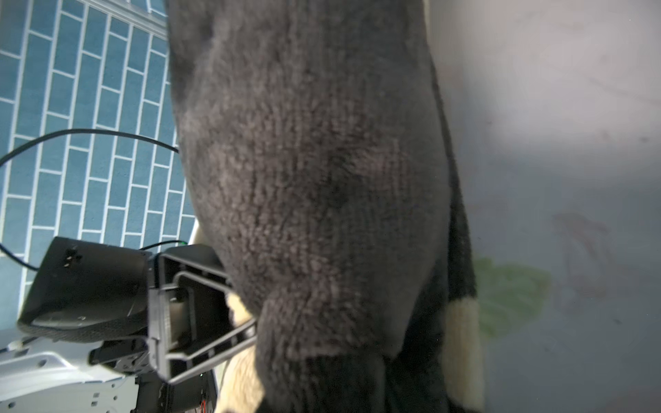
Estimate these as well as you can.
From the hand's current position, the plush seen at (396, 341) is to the right.
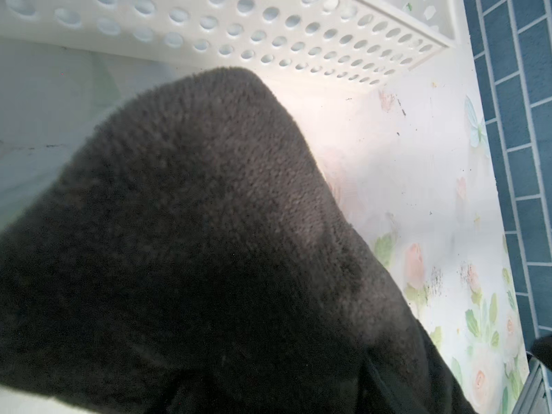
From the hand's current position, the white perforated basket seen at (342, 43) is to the right.
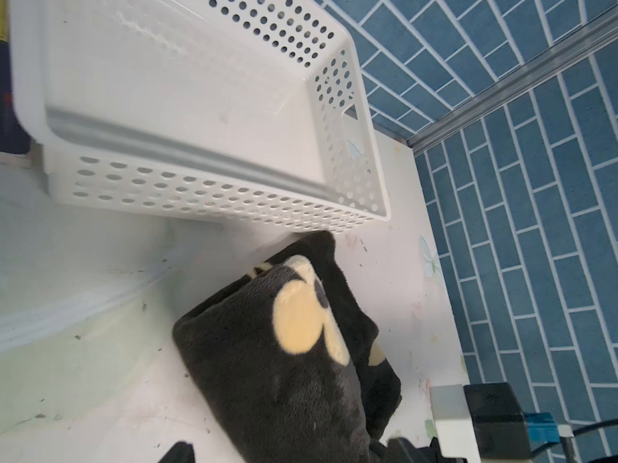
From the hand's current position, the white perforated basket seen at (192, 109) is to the left.
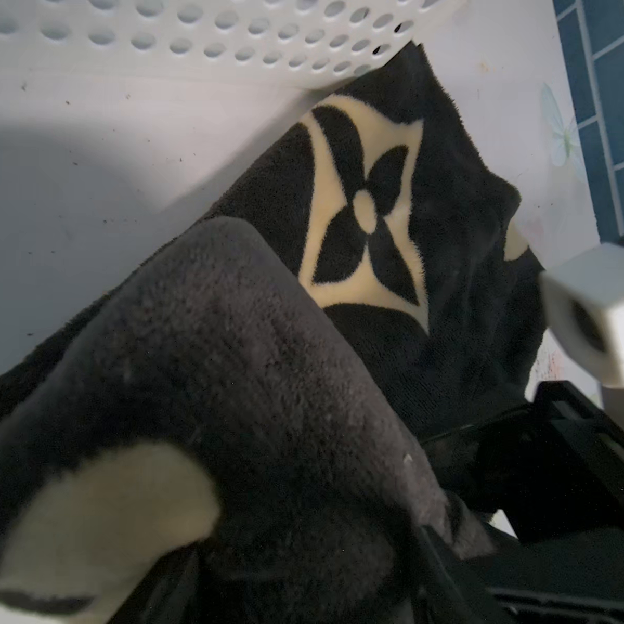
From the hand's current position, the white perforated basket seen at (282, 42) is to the left.
